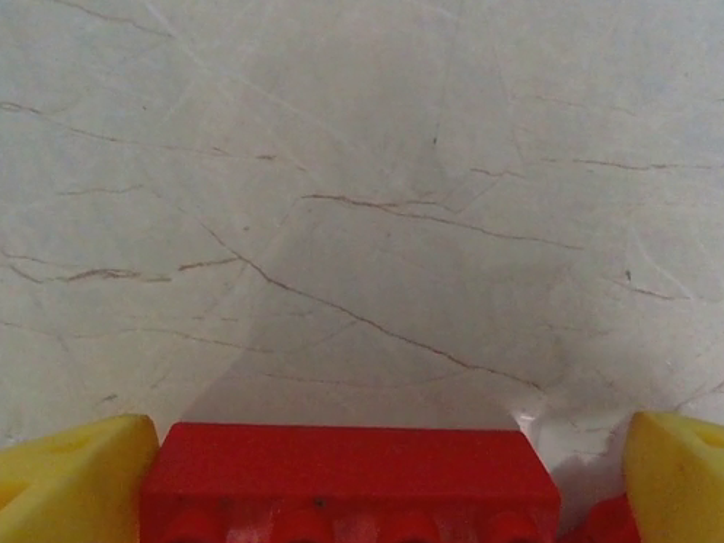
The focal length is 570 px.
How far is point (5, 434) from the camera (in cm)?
9.7
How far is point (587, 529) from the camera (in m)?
0.110
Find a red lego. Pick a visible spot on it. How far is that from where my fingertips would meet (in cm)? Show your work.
Where the fingertips would meet: pixel (389, 445), depth ≈ 9.3 cm
Red lego: pixel (239, 500), depth ≈ 8.1 cm
Forward = object depth − fingertip depth = 8.1 − 9.3 = -1.2 cm
Right of the fingertips ≈ -2.1 cm
Down from the fingertips ≈ 0.3 cm
Straight-line distance = √(forward² + right² + down²) = √((-1.2)² + (-2.1)² + 0.3²) = 2.4 cm
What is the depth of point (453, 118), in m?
0.094
